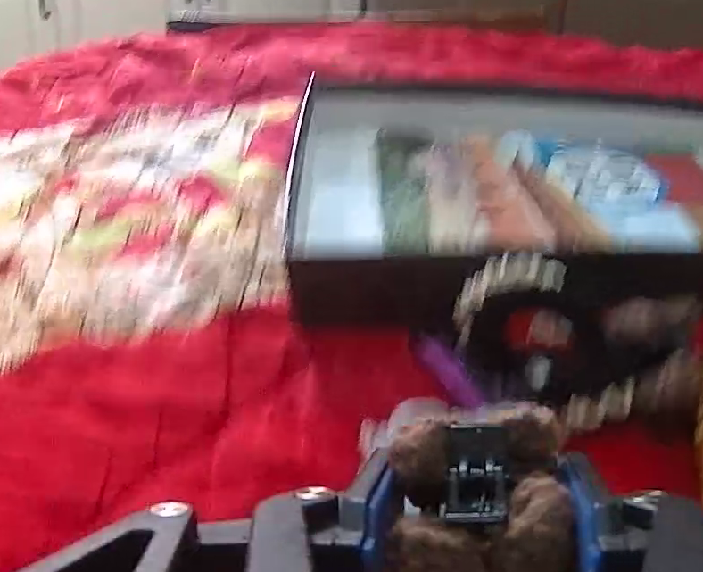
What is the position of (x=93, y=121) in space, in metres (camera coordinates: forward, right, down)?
(0.495, -0.211, -0.130)

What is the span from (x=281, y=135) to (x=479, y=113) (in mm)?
141

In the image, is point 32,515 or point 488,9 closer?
point 32,515

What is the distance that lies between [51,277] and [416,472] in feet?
0.874

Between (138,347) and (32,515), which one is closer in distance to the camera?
(32,515)

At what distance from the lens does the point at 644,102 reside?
45.0 cm

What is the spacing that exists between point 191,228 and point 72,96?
0.919 feet

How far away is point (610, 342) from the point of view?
242 mm

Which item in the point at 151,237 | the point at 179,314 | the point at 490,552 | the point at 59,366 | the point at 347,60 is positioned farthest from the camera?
the point at 347,60

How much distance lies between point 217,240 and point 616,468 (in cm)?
22.9

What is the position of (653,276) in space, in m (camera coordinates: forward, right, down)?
(0.279, 0.136, -0.005)

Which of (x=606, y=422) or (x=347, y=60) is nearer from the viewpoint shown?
(x=606, y=422)

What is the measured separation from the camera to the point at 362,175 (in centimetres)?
39.6

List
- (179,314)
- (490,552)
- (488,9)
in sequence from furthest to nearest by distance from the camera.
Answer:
1. (488,9)
2. (179,314)
3. (490,552)

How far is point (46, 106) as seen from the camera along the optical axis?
529mm

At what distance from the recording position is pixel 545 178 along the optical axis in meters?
0.396

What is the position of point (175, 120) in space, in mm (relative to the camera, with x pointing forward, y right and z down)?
(489, -138, -125)

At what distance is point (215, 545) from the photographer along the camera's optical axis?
9.5cm

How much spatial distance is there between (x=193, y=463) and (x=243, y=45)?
0.505 m

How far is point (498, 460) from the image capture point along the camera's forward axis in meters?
0.131

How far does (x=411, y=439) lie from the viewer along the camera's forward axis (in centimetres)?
13.6

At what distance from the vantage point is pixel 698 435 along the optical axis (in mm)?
209

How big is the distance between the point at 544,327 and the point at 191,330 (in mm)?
154
